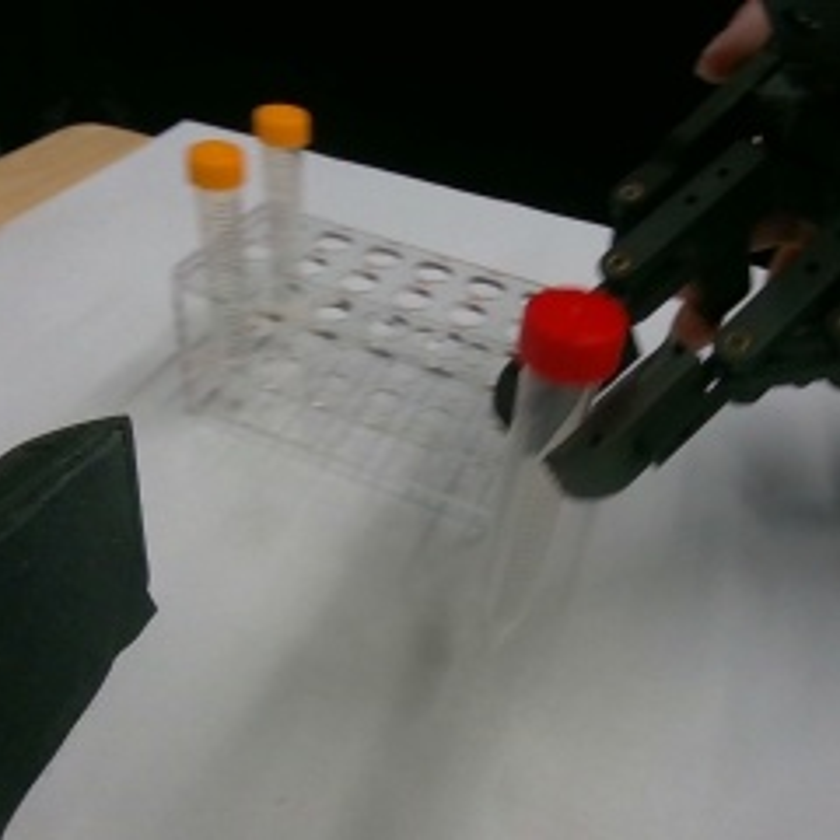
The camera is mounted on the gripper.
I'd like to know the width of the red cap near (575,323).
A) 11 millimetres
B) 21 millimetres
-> B
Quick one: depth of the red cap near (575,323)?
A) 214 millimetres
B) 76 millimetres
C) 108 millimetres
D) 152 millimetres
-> D
